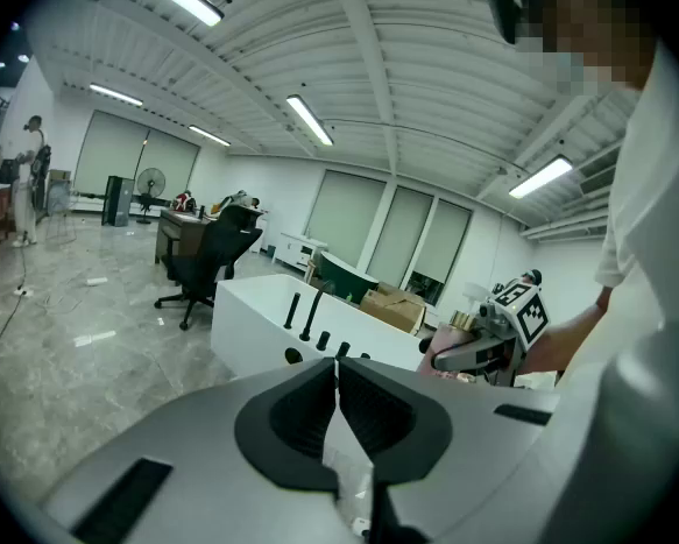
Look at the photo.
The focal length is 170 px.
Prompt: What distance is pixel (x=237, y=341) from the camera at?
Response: about 0.96 m

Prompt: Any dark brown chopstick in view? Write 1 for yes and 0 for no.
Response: 0

